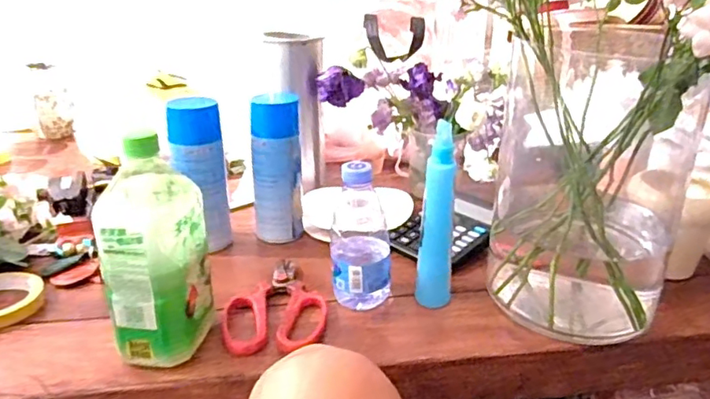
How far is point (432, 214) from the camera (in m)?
0.586
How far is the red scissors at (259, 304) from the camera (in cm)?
60.5
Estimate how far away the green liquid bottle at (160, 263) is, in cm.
50.3
